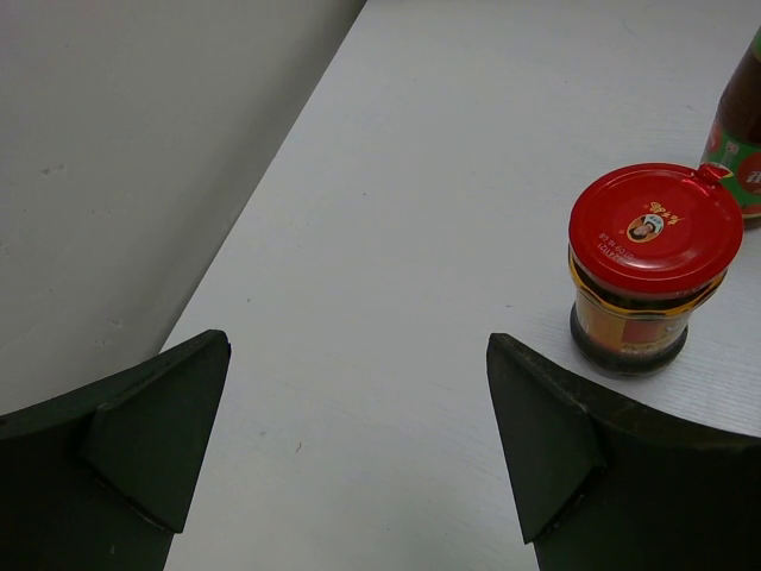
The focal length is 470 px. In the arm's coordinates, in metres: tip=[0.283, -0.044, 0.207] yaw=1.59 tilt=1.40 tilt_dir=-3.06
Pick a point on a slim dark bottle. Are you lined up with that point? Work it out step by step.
Slim dark bottle: at (733, 145)
Going straight down, the gripper lands at: (458, 451)
Gap right in the picture ≈ 0.181 m
Gap up in the picture ≈ 0.141 m
Picture right, in the arm's axes = (cos(yaw), sin(yaw)) = (cos(1.59), sin(1.59)) = (-0.019, 1.000)
Picture up, in the arm's axes = (-sin(yaw), cos(yaw)) = (-1.000, -0.019)
Move = gap right · picture right + gap up · picture up = 0.181 · (-0.019, 1.000) + 0.141 · (-1.000, -0.019) = (-0.144, 0.178) m
New position = tip + move = (0.283, -0.044) + (-0.144, 0.178) = (0.139, 0.134) m
Length of the move = √((-0.144)² + 0.178²) = 0.229 m
Lined up (within 0.02 m)? 0.229 ≥ 0.02, so no
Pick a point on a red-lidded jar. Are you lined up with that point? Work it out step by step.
Red-lidded jar: at (654, 228)
Going straight down, the gripper lands at: (458, 451)
Gap right in the picture ≈ 0.112 m
Gap up in the picture ≈ 0.061 m
Picture right, in the arm's axes = (cos(yaw), sin(yaw)) = (cos(1.59), sin(1.59)) = (-0.019, 1.000)
Picture up, in the arm's axes = (-sin(yaw), cos(yaw)) = (-1.000, -0.019)
Move = gap right · picture right + gap up · picture up = 0.112 · (-0.019, 1.000) + 0.061 · (-1.000, -0.019) = (-0.063, 0.111) m
New position = tip + move = (0.283, -0.044) + (-0.063, 0.111) = (0.220, 0.067) m
Length of the move = √((-0.063)² + 0.111²) = 0.128 m
Lined up (within 0.02 m)? 0.128 ≥ 0.02, so no
